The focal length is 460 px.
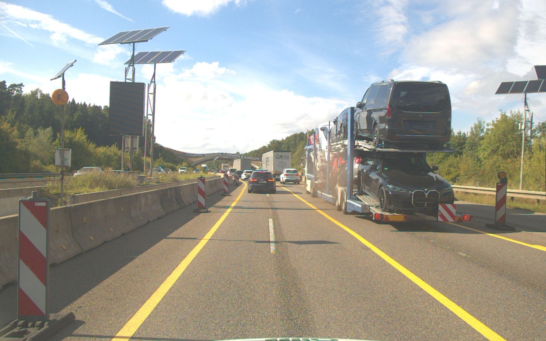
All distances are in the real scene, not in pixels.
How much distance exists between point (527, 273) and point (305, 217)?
8.31 metres

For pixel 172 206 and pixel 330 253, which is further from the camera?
pixel 172 206

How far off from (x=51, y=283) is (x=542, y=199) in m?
20.5

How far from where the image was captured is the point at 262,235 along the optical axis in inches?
421

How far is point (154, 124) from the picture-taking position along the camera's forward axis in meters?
22.8

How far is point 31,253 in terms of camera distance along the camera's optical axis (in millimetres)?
3940

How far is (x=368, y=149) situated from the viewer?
13.5 meters

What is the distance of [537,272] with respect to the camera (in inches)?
276

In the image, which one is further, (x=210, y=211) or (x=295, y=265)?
(x=210, y=211)

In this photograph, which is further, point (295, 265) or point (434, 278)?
point (295, 265)

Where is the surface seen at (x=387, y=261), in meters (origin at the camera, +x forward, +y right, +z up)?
(7.74, 1.86, -1.50)

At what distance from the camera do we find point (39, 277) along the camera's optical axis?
13.8ft

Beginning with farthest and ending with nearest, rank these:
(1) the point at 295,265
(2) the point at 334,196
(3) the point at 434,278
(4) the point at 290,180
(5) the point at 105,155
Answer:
(5) the point at 105,155 > (4) the point at 290,180 > (2) the point at 334,196 > (1) the point at 295,265 > (3) the point at 434,278

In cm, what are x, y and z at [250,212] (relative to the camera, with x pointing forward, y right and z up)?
(1652, -98, -152)

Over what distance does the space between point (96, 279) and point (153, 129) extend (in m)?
19.3

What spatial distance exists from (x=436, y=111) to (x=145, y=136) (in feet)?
38.9

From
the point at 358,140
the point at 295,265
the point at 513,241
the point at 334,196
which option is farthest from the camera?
the point at 334,196

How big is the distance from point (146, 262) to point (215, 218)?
6854 millimetres

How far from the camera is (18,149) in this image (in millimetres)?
47820

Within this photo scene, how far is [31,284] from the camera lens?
419cm

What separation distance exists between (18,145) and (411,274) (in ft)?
165

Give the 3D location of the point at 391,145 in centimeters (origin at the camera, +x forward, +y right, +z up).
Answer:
(1317, 327, 61)

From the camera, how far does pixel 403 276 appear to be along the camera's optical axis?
6.74m
